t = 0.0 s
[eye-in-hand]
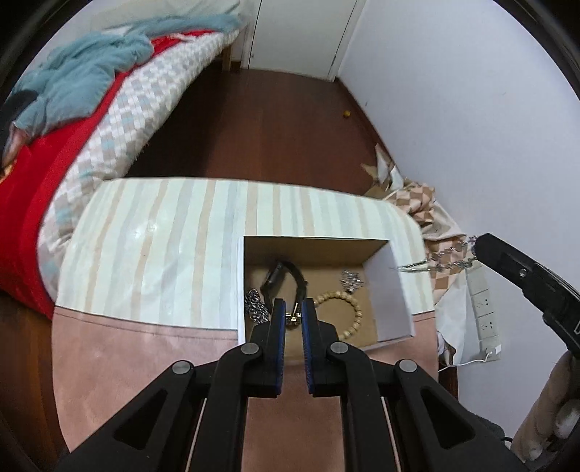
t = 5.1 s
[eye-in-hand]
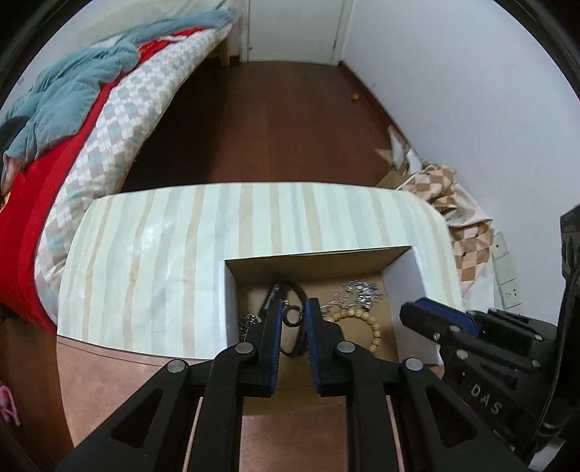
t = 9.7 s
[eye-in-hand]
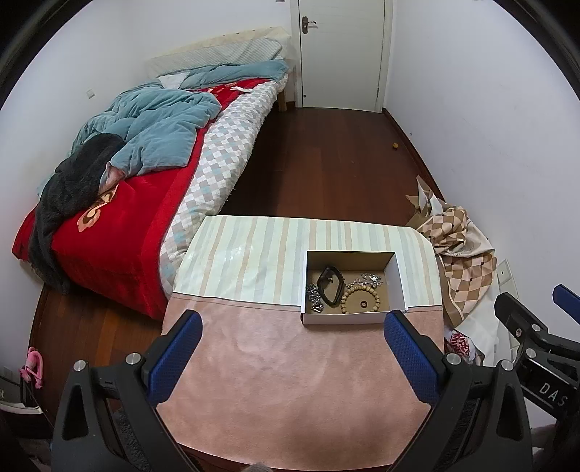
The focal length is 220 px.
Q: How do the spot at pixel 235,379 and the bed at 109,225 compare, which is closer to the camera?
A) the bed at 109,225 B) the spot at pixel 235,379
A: B) the spot at pixel 235,379
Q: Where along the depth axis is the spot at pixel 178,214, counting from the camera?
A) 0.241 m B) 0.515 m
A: B) 0.515 m
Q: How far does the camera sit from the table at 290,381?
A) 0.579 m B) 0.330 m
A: B) 0.330 m
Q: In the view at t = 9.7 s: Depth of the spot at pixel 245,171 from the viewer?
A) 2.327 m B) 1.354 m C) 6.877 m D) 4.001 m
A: B) 1.354 m
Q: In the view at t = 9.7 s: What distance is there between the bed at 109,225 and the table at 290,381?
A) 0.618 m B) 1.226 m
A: A) 0.618 m
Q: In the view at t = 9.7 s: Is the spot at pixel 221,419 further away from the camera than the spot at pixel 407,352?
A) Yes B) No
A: A) Yes
